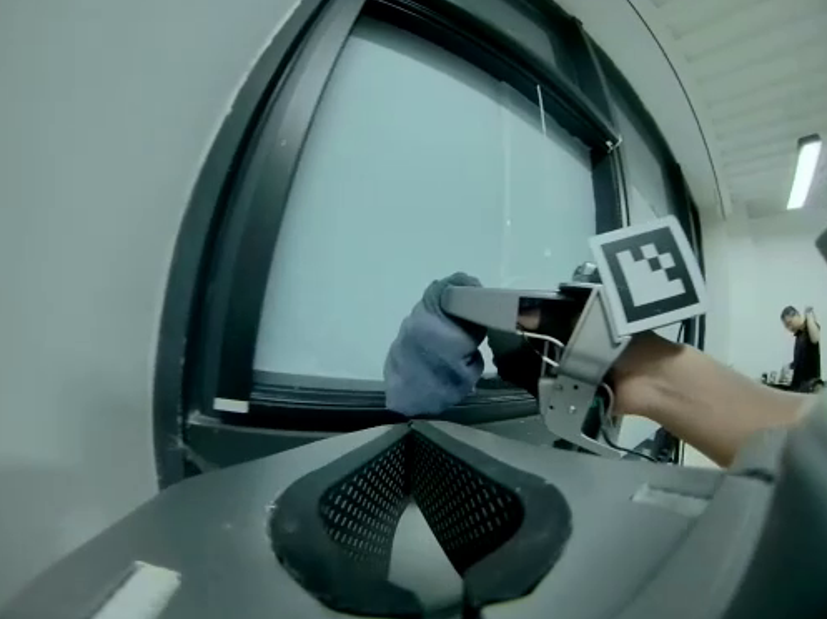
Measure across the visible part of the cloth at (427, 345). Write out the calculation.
True span: about 7.8 cm
Endpoints: (391, 345), (480, 345)
Span in pixels = 480 - 391 = 89 px
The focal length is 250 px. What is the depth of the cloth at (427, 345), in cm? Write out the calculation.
Distance = focal length * true span / span in pixels = 250 * 7.8 / 89 = 21.9 cm
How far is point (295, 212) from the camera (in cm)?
32.7
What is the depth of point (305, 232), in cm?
33.1
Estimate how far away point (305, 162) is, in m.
0.333
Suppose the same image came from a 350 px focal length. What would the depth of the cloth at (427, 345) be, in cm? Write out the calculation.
Distance = focal length * true span / span in pixels = 350 * 7.8 / 89 = 30.7 cm
